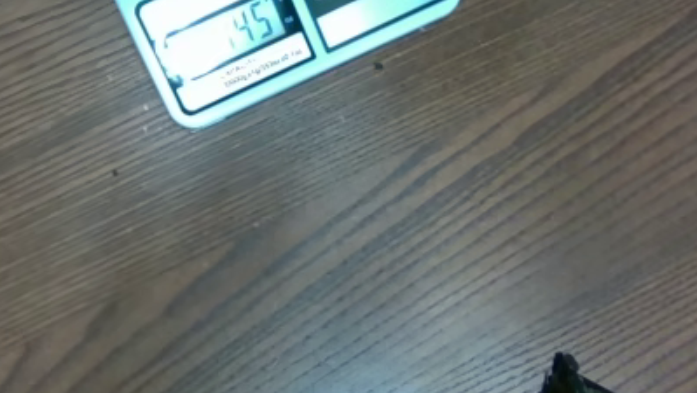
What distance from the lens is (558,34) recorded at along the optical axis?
306mm

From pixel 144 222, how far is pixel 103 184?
28mm

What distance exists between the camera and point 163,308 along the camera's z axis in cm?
28.3

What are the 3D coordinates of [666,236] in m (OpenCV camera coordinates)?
(0.168, 0.022, 0.326)

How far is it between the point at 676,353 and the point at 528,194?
0.407 feet

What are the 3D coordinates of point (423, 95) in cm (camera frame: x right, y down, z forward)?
(3.7, -5.2, 29.6)

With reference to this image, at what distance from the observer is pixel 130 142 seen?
27.3 centimetres

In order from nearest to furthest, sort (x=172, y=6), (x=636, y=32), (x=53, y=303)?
(x=172, y=6) → (x=53, y=303) → (x=636, y=32)

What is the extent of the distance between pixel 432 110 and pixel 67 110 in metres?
0.18

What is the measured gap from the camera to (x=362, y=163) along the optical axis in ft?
0.96

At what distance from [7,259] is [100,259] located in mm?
47

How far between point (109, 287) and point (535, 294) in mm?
224

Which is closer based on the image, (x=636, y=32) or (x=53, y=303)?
(x=53, y=303)

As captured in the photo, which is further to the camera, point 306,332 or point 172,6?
point 306,332

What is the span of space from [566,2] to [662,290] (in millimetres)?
163

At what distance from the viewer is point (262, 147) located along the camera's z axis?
11.19 inches

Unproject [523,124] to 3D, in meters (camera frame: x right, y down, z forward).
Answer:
(0.089, -0.037, 0.307)

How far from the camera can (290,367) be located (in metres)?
0.30

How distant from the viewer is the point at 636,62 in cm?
31.4

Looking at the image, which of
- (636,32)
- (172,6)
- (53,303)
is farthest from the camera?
(636,32)

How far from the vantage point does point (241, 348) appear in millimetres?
292

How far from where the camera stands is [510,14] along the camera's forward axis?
0.30 meters
